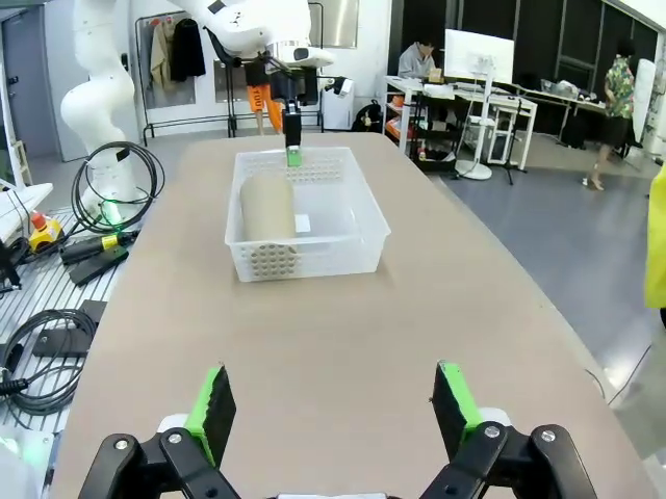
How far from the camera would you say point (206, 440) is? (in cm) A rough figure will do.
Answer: 10 cm
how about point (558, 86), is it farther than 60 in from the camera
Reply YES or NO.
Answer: YES
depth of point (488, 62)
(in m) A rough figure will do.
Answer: 2.62 m
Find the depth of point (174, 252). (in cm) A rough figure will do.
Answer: 56 cm
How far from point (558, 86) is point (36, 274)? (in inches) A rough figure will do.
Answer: 205 in
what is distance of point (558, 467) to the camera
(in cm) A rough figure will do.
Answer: 7 cm
